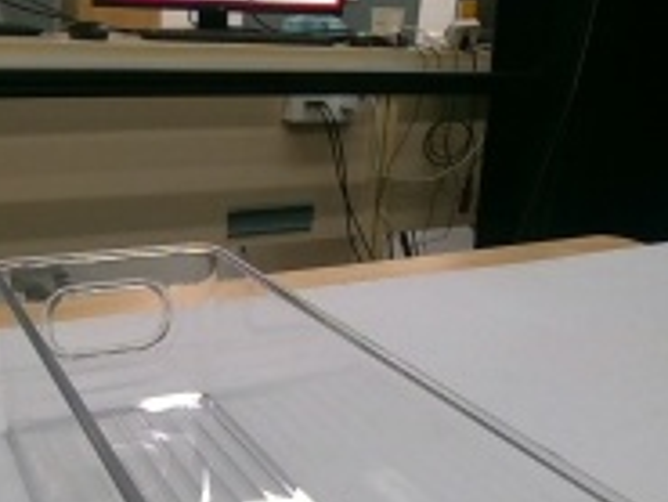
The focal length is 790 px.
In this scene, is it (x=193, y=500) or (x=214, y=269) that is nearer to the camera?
(x=193, y=500)

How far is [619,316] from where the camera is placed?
52.8cm

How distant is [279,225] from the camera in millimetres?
1766

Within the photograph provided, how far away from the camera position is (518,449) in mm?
194

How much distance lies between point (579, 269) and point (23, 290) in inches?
17.41

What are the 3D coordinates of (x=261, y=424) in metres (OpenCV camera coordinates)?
(-0.031, 0.073, 0.325)

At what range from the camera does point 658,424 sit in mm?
386

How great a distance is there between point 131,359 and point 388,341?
0.162 meters

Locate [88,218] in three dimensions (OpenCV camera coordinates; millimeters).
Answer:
(-488, -65, 1517)

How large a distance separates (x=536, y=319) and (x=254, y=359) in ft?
0.827

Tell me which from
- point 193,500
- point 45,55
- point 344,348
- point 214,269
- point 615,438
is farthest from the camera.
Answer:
point 45,55

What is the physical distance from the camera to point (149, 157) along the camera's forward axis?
5.076 feet

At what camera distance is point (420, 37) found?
2.035 metres

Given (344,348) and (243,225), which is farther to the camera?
(243,225)

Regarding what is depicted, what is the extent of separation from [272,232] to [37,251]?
522 mm

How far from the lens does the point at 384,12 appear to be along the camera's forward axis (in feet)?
7.147

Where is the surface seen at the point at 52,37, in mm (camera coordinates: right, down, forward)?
(-556, -420, 1516)

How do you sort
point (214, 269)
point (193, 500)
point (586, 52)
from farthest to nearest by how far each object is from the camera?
1. point (586, 52)
2. point (214, 269)
3. point (193, 500)

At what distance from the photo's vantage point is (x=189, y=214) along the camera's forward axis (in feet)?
5.378

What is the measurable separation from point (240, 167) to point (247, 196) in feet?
0.221

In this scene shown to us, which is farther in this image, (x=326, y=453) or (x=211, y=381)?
(x=211, y=381)

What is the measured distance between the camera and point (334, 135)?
1.753 metres

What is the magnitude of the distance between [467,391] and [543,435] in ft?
0.157
